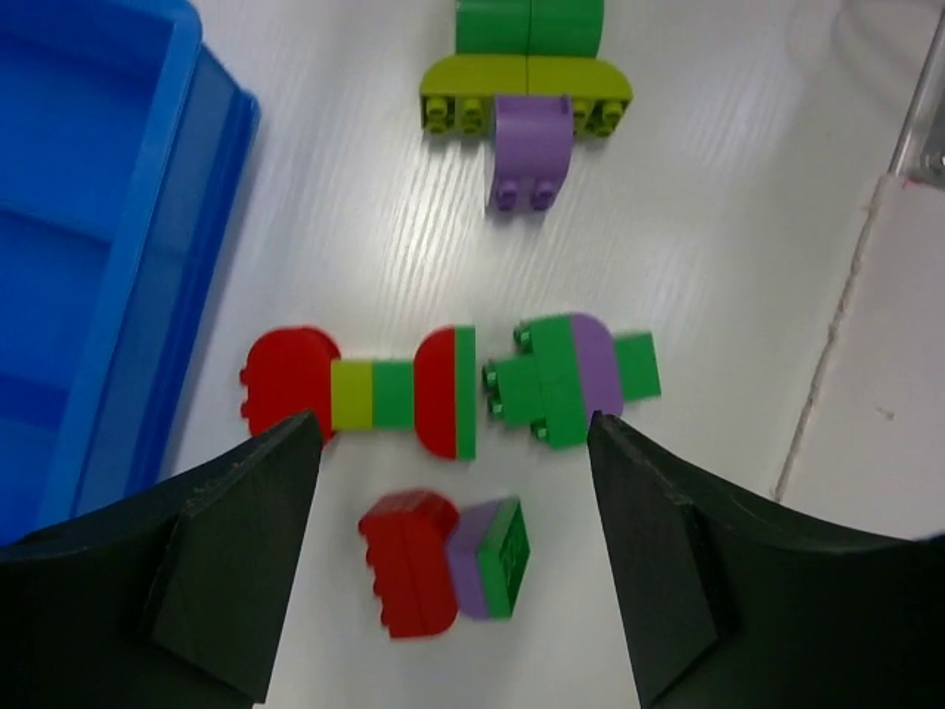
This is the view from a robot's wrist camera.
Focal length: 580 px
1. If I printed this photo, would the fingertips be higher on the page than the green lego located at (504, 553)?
Yes
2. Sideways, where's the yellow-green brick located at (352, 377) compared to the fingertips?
Left by 5.1 centimetres
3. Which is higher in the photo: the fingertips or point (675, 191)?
Point (675, 191)
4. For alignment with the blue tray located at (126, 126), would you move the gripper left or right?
Left
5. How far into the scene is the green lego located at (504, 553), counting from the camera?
25.6 centimetres
